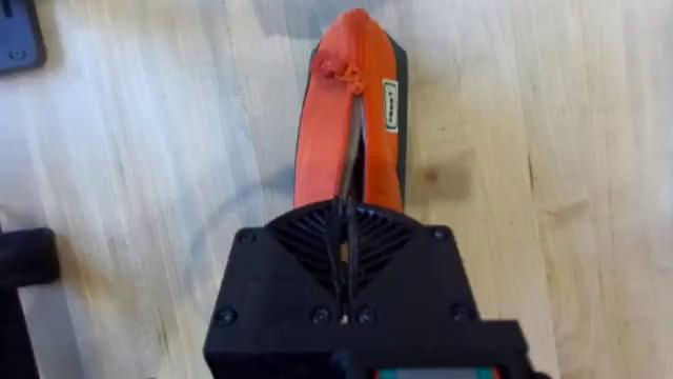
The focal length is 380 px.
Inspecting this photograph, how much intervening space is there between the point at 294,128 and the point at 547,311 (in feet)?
0.897

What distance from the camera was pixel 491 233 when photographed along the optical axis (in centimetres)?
33.4

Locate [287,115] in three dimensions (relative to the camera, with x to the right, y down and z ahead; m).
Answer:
(-0.045, -0.058, 0.324)

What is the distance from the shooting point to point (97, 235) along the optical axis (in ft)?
1.076

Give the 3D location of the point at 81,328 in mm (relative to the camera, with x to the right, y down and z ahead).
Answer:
(-226, 126, 334)

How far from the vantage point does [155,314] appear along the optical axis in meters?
0.333

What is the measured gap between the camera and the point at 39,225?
0.326 meters

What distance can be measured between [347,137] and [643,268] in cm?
29.9

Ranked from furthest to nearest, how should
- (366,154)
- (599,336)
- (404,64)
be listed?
(599,336) > (404,64) > (366,154)

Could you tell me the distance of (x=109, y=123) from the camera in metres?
0.321

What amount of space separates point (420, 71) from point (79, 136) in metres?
0.291

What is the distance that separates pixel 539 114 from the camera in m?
0.328

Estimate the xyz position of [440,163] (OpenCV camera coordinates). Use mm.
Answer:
(85, -18, 329)

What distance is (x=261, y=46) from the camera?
31.9cm

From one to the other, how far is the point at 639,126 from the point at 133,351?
0.480 meters

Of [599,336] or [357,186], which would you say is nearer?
[357,186]

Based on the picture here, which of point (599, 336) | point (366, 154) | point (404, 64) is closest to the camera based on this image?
point (366, 154)

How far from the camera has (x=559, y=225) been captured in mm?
335

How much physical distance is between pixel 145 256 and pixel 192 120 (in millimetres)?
123

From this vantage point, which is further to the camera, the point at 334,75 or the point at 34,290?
the point at 34,290

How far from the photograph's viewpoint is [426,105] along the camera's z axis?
0.325m

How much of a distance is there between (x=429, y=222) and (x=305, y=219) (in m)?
0.193

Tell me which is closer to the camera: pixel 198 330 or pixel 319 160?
pixel 319 160
